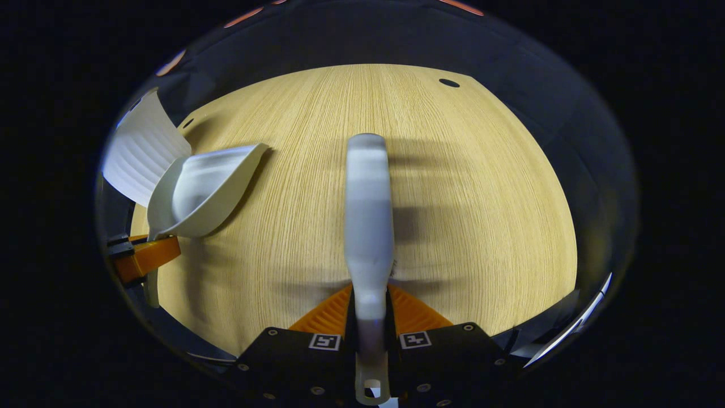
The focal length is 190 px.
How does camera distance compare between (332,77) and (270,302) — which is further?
(332,77)

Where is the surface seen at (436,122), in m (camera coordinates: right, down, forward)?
(0.118, -0.156, 0.243)

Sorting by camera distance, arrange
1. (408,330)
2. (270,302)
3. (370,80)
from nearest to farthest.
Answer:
(408,330) < (270,302) < (370,80)

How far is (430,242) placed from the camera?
17.0 cm

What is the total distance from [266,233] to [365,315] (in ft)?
0.483

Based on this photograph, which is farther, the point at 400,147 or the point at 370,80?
the point at 370,80

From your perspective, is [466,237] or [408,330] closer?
[408,330]

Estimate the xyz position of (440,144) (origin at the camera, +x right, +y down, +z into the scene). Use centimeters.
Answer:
(10.8, -10.2, 22.3)

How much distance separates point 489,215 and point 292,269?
233 mm

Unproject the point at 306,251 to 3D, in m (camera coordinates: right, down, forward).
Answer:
(-0.059, 0.050, 0.177)

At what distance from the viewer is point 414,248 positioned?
16.9cm

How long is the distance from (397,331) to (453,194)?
17.1cm

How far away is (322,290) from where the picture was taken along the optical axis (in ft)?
0.520

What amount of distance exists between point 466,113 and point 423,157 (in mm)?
183

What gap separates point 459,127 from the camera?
240mm

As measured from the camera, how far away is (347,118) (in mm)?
248

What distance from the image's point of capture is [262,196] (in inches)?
7.96

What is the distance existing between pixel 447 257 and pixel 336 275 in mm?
113

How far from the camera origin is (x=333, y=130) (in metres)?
0.238

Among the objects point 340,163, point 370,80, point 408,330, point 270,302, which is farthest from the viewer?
point 370,80

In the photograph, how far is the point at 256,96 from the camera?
0.320 meters

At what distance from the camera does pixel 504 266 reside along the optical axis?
6.00 inches

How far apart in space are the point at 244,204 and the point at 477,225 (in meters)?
0.285
